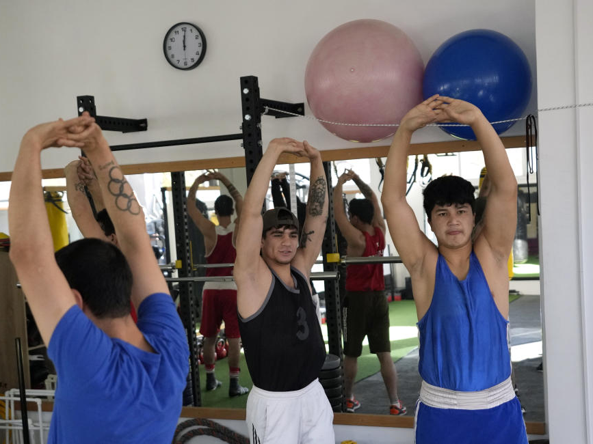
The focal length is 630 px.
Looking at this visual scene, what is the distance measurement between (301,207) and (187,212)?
0.92 m

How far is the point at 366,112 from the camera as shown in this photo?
10.4ft

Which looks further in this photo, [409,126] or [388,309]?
[388,309]

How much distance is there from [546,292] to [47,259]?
2227mm

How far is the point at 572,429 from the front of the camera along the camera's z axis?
276 centimetres

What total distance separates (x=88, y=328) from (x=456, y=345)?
4.76 feet

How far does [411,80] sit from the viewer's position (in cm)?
319

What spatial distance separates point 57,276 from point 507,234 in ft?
5.45

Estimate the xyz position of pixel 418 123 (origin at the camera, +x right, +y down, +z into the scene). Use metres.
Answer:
(0.46, -0.37, 2.37)

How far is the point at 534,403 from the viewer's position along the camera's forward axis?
3994 mm

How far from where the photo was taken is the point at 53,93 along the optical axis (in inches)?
177

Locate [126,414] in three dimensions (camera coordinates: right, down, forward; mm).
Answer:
(-357, 407, 1330)

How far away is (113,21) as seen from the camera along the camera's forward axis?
4324 millimetres

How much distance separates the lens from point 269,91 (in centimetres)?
395

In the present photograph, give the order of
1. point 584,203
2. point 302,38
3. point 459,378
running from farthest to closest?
1. point 302,38
2. point 584,203
3. point 459,378

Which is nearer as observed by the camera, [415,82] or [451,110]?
[451,110]

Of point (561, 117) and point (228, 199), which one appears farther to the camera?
point (228, 199)

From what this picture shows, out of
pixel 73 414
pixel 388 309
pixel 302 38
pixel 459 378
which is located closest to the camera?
pixel 73 414

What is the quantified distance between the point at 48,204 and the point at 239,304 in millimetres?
3141

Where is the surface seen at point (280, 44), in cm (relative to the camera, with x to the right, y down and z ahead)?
(-10, -110, 391)

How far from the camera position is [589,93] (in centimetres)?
273

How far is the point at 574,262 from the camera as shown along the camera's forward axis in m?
2.76

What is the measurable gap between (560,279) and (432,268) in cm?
77
